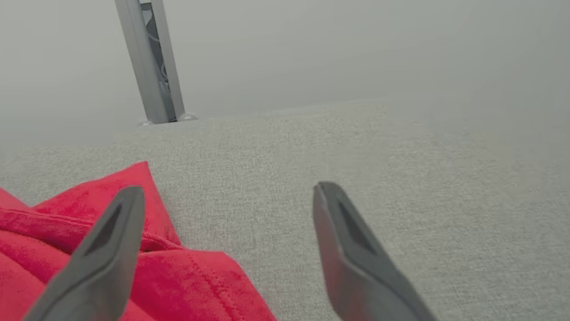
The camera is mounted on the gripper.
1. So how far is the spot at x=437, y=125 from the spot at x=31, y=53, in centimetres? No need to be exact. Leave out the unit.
59
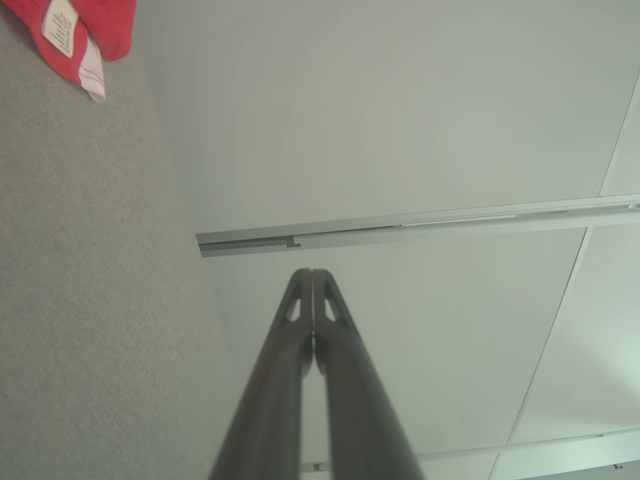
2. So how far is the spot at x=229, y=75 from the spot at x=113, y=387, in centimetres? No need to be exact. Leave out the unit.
45
